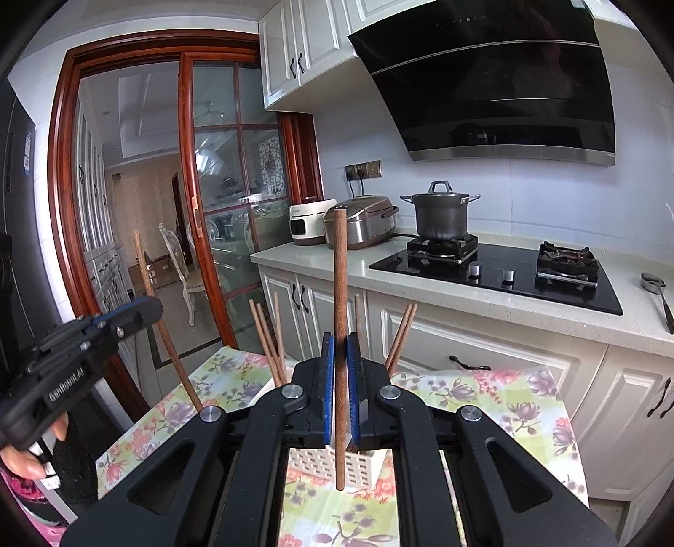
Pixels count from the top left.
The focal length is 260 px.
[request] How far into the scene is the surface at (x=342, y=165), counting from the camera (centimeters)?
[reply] 147.8 cm
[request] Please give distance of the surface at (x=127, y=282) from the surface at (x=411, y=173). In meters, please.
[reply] 4.457 m
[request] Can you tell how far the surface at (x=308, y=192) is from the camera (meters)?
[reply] 1.675 m
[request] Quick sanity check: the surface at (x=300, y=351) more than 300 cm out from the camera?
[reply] no
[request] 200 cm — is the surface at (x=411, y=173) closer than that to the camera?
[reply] yes
